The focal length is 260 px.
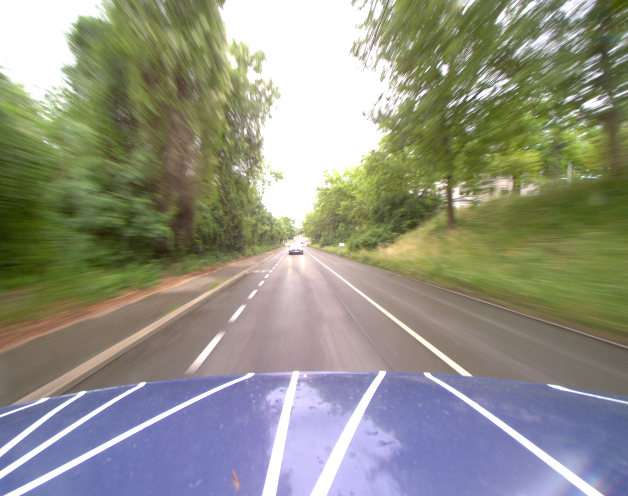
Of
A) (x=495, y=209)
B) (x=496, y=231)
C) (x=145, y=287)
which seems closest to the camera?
(x=145, y=287)

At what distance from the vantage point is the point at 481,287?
8.17 m

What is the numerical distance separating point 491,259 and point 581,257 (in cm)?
286

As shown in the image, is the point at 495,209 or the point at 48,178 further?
the point at 495,209

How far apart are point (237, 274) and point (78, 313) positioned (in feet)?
24.4

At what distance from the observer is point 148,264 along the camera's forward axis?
7.90 metres

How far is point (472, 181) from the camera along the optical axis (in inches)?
413

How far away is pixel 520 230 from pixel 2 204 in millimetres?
15866

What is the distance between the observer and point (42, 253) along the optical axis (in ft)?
17.5

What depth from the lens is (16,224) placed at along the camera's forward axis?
4.44 m

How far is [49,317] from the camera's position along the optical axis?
4.51 m

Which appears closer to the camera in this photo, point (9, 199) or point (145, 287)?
point (9, 199)

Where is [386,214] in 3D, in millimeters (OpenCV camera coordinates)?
(6614, -3109, 24186)

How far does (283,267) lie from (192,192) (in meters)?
9.02

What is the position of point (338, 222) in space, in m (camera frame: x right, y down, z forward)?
(4.11, -4.47, 45.22)

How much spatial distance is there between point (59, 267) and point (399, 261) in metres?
13.6

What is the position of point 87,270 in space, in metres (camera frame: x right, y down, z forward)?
(-6.06, 0.60, 6.41)

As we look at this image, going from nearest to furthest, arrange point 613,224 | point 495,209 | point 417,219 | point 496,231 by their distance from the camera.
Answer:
point 613,224, point 496,231, point 495,209, point 417,219

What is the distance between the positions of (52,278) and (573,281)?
11.6 metres

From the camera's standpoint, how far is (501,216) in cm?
1332

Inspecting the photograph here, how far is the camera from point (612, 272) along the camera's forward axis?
20.1 feet

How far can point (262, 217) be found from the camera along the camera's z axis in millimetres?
28309

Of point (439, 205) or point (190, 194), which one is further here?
point (439, 205)
